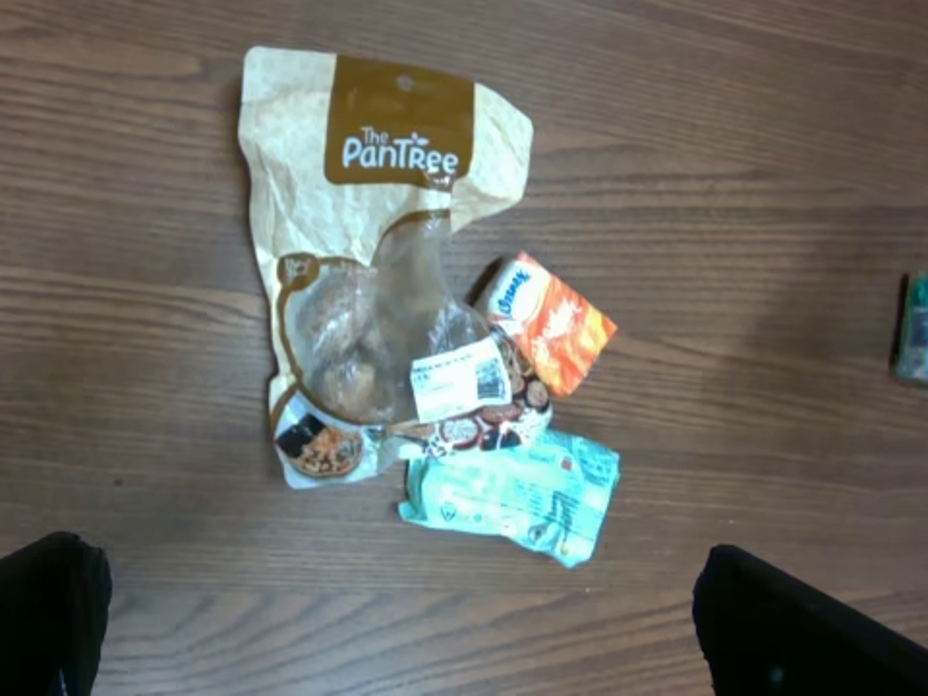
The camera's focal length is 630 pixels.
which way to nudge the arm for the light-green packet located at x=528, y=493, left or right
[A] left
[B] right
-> [B] right
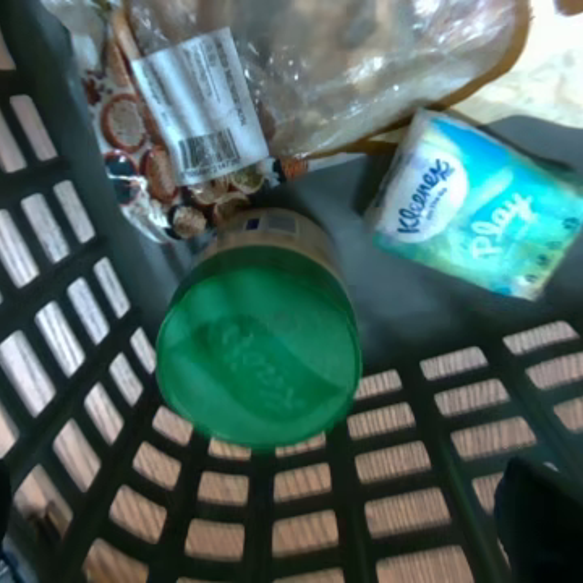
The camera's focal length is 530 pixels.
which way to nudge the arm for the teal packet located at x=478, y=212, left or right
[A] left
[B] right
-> [B] right
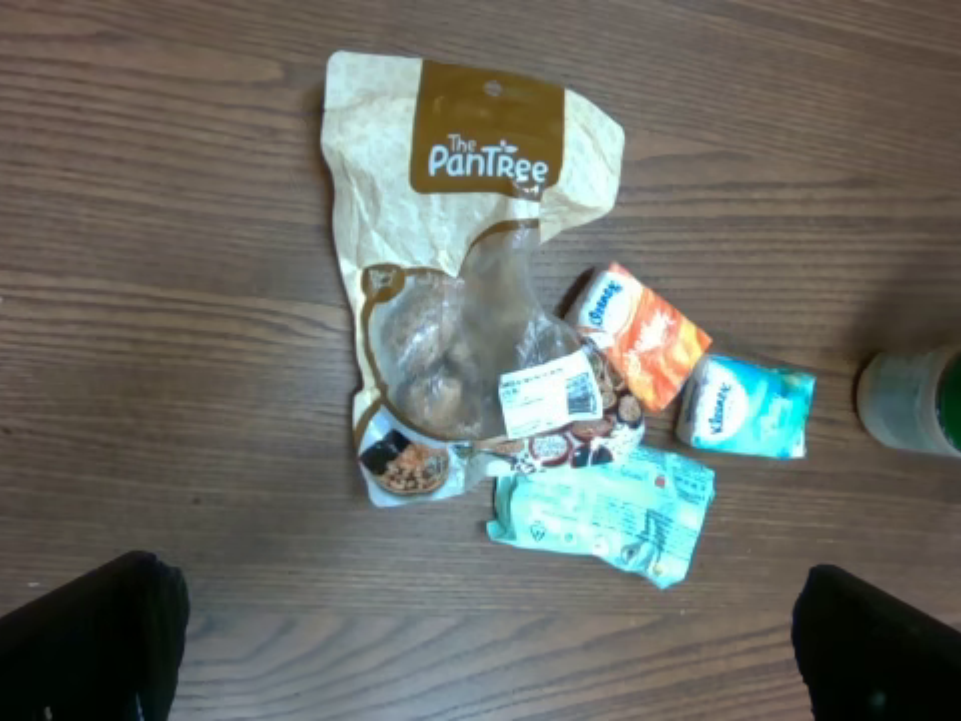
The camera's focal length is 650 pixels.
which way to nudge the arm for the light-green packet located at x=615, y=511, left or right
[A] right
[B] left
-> [A] right
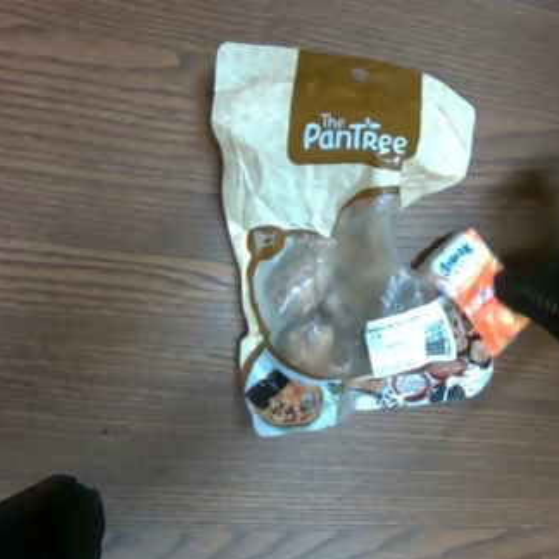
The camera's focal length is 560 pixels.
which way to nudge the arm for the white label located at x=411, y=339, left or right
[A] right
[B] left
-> [A] right
